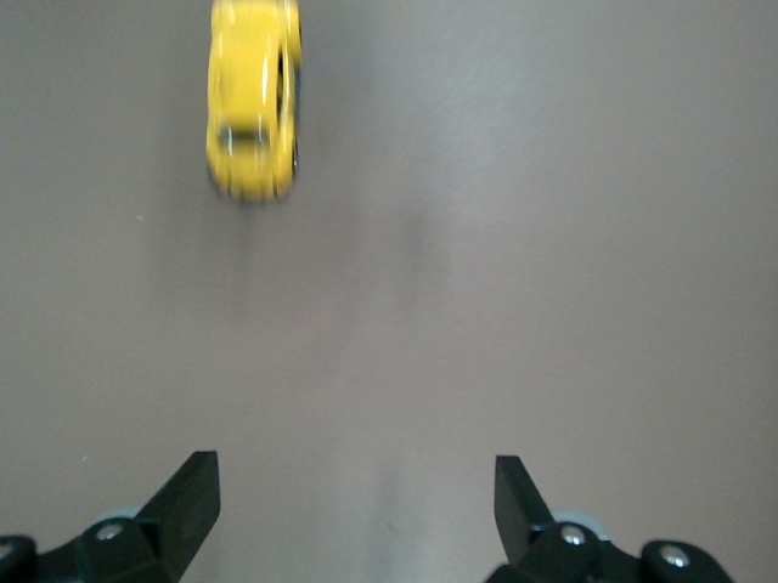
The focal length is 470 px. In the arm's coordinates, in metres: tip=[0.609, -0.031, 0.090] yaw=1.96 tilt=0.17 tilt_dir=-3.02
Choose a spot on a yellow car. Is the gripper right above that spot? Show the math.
Yellow car: pixel (255, 61)
Going straight down, the gripper lands at: (362, 410)
Gap right in the picture ≈ -0.046 m
Gap up in the picture ≈ 0.166 m
Picture right, in the arm's axes = (cos(yaw), sin(yaw)) = (cos(1.96), sin(1.96)) = (-0.379, 0.925)
Picture up, in the arm's axes = (-sin(yaw), cos(yaw)) = (-0.925, -0.379)
Move = gap right × picture right + gap up × picture up = -0.046 × (-0.379, 0.925) + 0.166 × (-0.925, -0.379) = (-0.136, -0.105) m
New position = tip + move = (0.609, -0.031) + (-0.136, -0.105) = (0.473, -0.136) m
Distance to move = √((-0.136)² + (-0.105)²) = 0.172 m
Lined up (within 0.02 m)? 0.172 ≥ 0.02, so no
